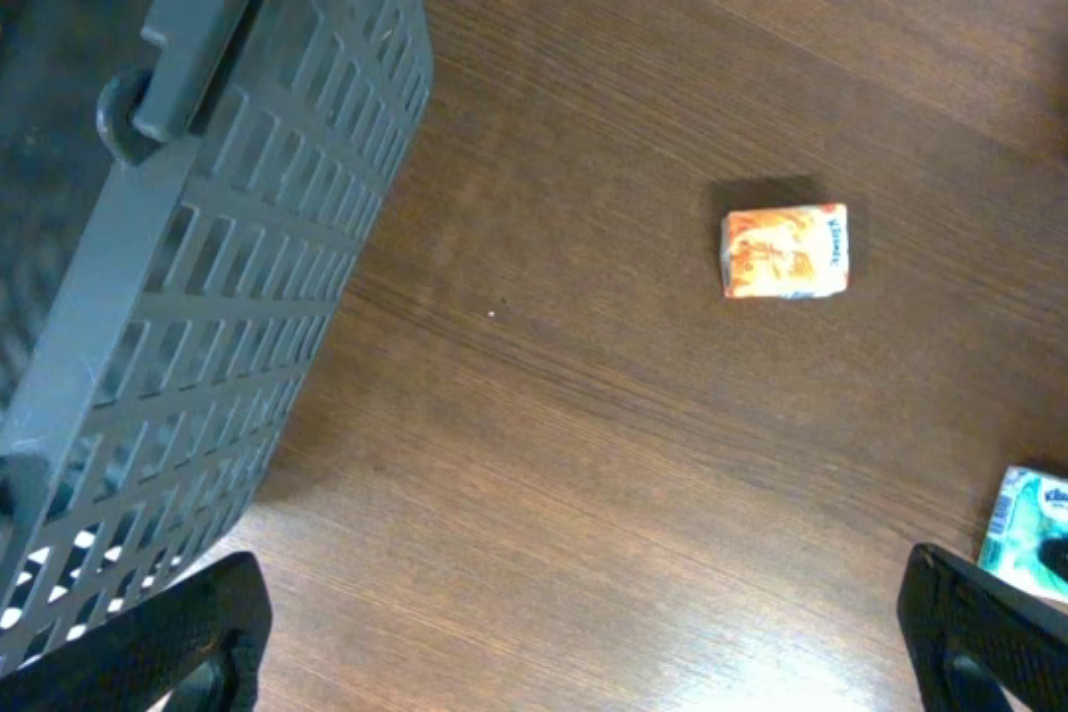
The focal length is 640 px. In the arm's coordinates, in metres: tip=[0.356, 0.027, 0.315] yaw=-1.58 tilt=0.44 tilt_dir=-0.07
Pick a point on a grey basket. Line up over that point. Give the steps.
Grey basket: at (133, 438)
Going straight down, the gripper lands at: (572, 403)
Offset right in the image ≈ -0.149 m
Offset up in the image ≈ 0.003 m
Image right, in the arm's axes = (cos(yaw), sin(yaw)) = (cos(-1.58), sin(-1.58)) = (-0.009, -1.000)
Image up, in the arm's axes = (-sin(yaw), cos(yaw)) = (1.000, -0.009)
Move = offset right * image right + offset up * image up = -0.149 * (-0.009, -1.000) + 0.003 * (1.000, -0.009) = (0.004, 0.149) m
Target = tip + move = (0.356, 0.027) + (0.004, 0.149) = (0.360, 0.176) m
Distance to move = sqrt(0.004^2 + 0.149^2) = 0.149 m
Lined up before moving (within 0.02 m)? 0.149 >= 0.02, so no
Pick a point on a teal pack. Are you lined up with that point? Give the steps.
Teal pack: at (1047, 505)
Going straight down, the gripper lands at: (572, 403)
Offset right in the image ≈ 0.308 m
Offset up in the image ≈ -0.062 m
Image right, in the arm's axes = (cos(yaw), sin(yaw)) = (cos(-1.58), sin(-1.58)) = (-0.009, -1.000)
Image up, in the arm's axes = (-sin(yaw), cos(yaw)) = (1.000, -0.009)
Move = offset right * image right + offset up * image up = 0.308 * (-0.009, -1.000) + (-0.062) * (1.000, -0.009) = (-0.065, -0.307) m
Target = tip + move = (0.356, 0.027) + (-0.065, -0.307) = (0.291, -0.280) m
Distance to move = sqrt((-0.065)^2 + (-0.307)^2) = 0.314 m
Lined up (within 0.02 m)? 0.314 >= 0.02, so no
